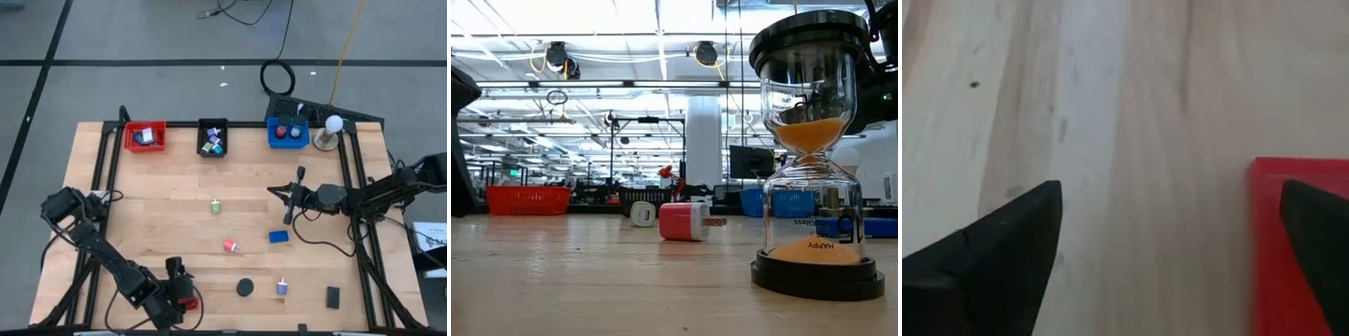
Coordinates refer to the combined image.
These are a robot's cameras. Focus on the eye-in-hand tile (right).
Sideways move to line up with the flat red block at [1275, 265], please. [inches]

Looks like 1.2 inches right.

